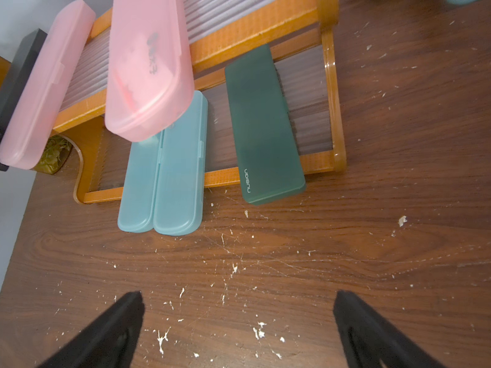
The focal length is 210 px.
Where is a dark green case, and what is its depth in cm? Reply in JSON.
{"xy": [271, 171], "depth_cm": 22.7}
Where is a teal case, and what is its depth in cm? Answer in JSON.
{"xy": [164, 183], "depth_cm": 31.1}
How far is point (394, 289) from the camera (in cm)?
18.9
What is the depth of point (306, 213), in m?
0.242
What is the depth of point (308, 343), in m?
0.209
